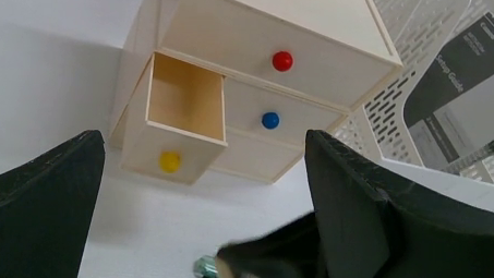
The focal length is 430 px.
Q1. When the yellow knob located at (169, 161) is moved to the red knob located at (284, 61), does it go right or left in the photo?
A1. right

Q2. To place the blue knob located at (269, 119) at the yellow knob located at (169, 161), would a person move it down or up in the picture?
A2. down

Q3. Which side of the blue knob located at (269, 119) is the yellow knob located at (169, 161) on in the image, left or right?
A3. left

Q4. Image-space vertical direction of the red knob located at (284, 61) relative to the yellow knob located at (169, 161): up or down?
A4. up

